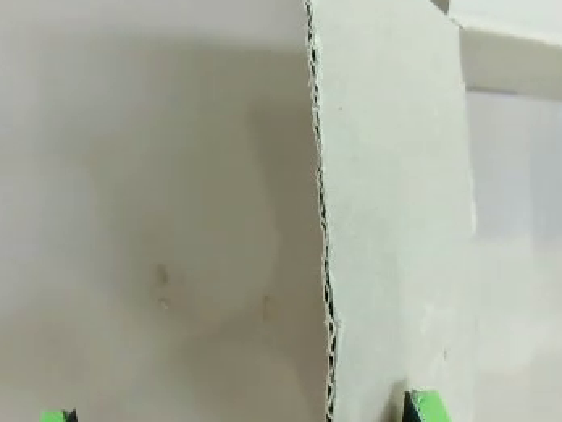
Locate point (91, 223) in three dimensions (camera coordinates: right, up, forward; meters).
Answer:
(-0.092, -0.006, 0.274)

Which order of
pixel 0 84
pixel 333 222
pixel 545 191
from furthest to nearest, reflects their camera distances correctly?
pixel 545 191
pixel 0 84
pixel 333 222

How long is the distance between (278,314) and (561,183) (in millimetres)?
220

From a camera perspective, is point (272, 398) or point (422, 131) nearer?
point (422, 131)

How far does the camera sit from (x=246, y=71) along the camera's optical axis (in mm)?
303

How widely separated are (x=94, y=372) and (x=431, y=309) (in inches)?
7.10

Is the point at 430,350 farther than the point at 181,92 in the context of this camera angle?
No

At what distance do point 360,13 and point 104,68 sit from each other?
0.176 metres

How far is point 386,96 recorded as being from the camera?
0.149m

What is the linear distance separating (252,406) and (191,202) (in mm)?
113

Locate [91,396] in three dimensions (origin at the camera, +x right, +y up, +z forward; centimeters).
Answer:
(-9.4, -9.3, 27.0)

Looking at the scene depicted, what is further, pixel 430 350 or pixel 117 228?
pixel 117 228

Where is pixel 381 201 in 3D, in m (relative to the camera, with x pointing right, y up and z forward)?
(0.025, 0.003, 0.142)

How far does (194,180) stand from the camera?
0.292 meters

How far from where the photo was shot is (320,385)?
312mm

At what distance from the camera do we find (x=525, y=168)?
36.2cm

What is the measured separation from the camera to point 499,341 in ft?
1.151

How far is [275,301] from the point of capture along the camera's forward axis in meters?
0.304

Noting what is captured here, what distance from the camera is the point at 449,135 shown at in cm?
18.5

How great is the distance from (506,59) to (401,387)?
19.7cm

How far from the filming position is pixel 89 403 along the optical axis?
270 millimetres

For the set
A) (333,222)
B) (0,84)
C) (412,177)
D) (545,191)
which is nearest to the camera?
(333,222)

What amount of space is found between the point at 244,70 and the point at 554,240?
0.234 m
